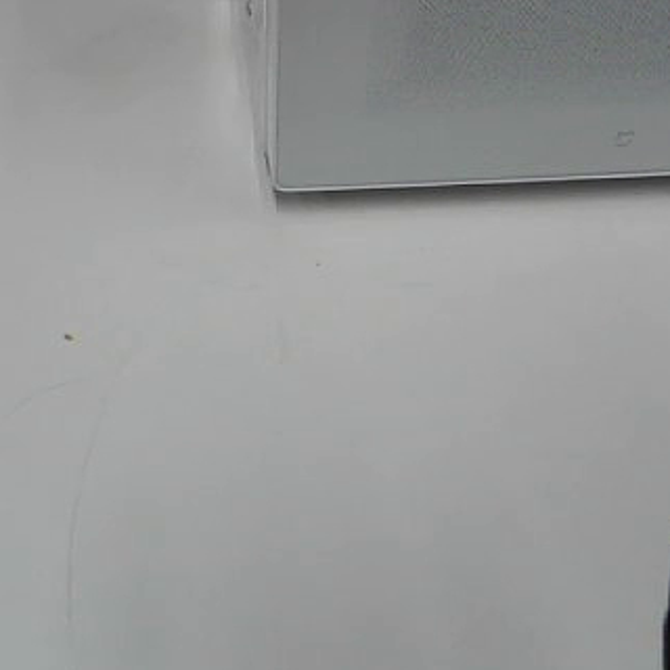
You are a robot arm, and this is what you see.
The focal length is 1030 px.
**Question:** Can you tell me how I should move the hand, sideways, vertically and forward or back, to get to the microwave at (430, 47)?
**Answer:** 8.3 cm to the right, 4.2 cm up, 39.3 cm forward

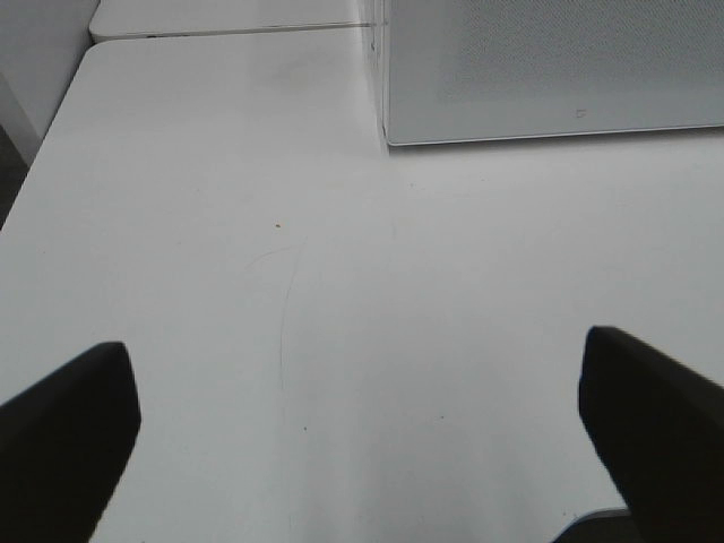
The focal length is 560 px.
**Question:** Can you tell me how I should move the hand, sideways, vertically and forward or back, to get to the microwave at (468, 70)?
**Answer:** 9.7 cm to the right, 4.4 cm up, 38.8 cm forward

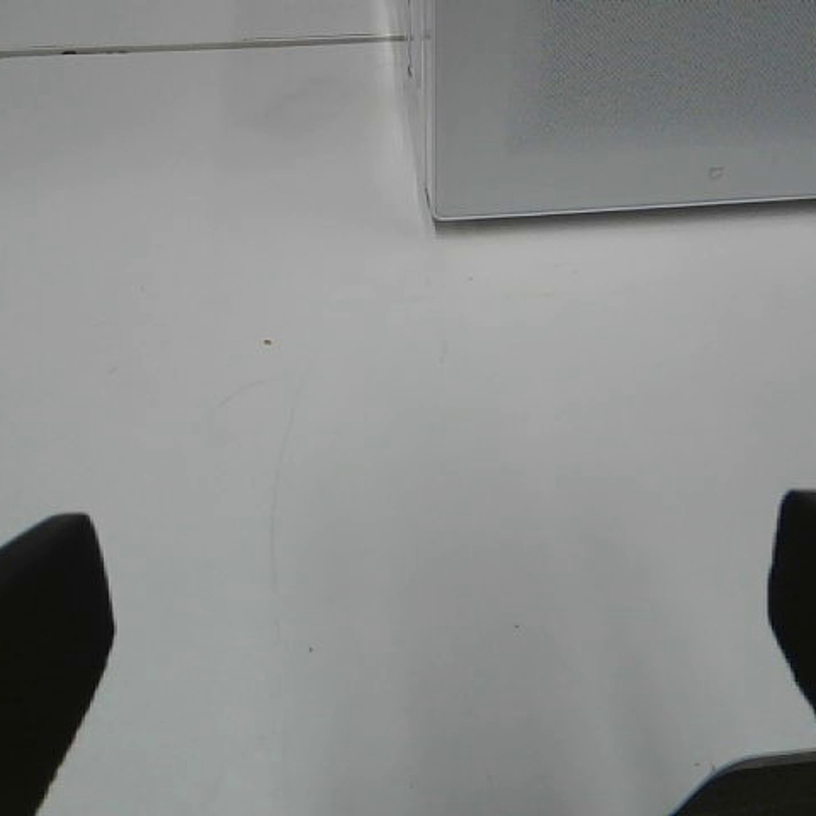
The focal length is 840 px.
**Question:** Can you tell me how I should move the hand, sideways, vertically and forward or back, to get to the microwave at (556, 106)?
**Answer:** 7.0 cm to the right, 4.4 cm up, 39.2 cm forward

